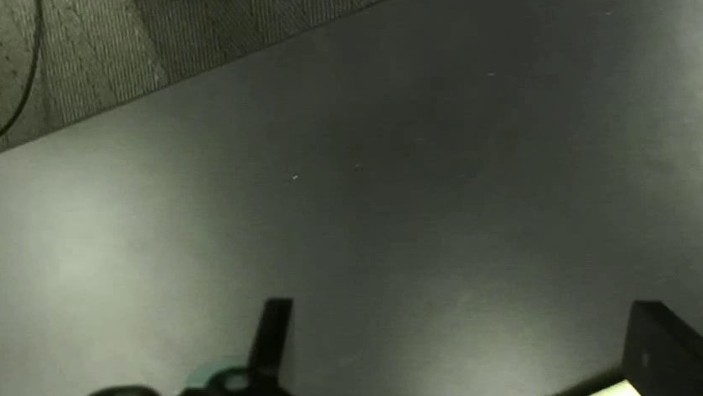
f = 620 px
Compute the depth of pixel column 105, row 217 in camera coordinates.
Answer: About 0.465 metres
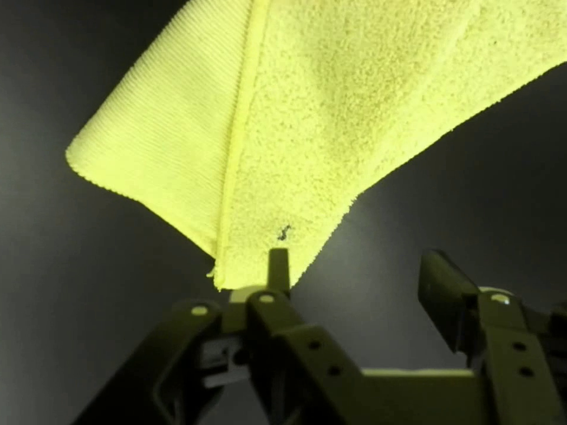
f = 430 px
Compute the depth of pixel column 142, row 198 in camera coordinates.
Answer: About 0.207 metres
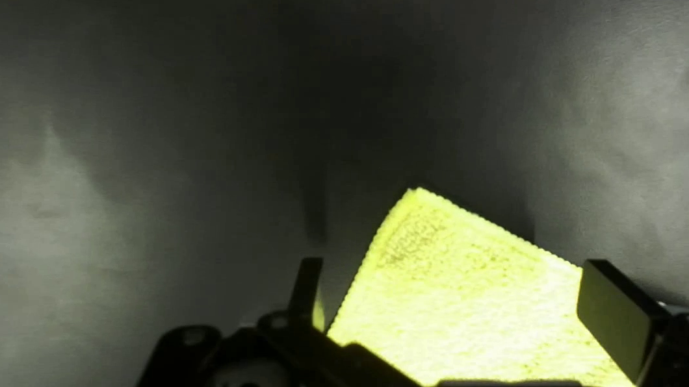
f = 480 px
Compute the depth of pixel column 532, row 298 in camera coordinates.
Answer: About 0.183 metres
